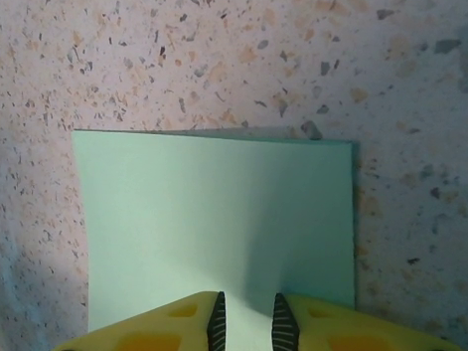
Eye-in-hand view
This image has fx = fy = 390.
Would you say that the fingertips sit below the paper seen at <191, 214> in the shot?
Yes.
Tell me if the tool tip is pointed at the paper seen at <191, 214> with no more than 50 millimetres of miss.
Yes.
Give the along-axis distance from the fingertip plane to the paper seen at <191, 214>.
19 millimetres.
